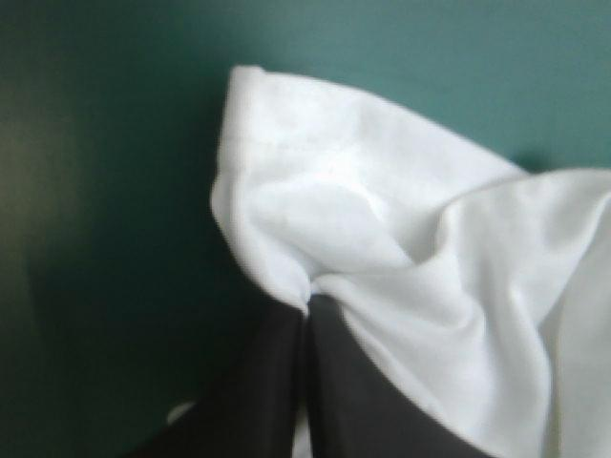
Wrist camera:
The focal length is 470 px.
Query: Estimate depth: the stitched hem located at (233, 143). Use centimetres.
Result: Around 10.3 cm.
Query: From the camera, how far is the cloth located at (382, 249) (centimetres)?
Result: Around 11.3 cm.
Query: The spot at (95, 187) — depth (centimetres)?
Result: Around 10.9 cm.
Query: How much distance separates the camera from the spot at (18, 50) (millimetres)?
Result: Around 98 mm.
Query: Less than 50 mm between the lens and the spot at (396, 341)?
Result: No.
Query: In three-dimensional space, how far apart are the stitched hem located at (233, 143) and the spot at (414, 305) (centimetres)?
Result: Around 5.9 cm.
